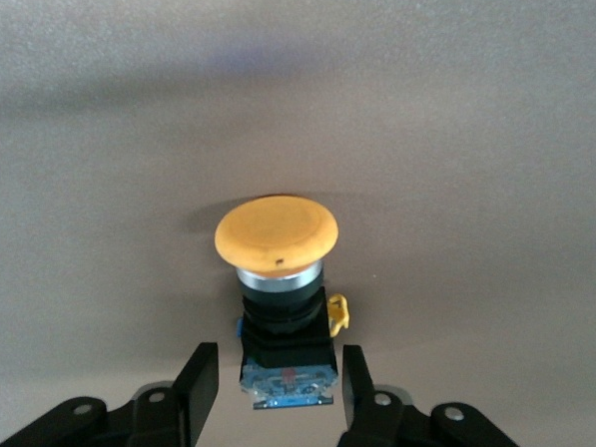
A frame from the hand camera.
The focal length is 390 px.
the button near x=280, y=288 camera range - 12 cm.
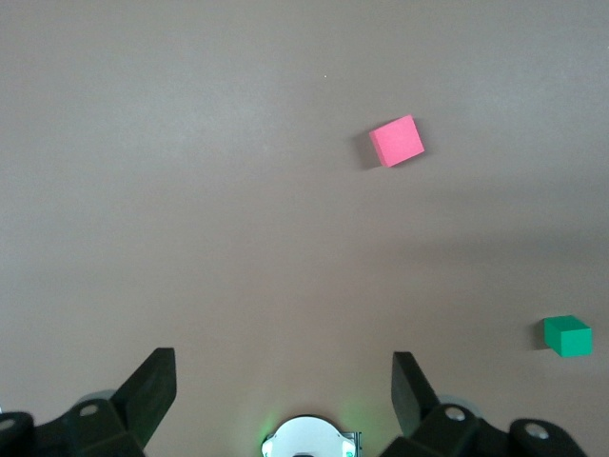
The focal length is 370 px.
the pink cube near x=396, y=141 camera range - 55 cm.
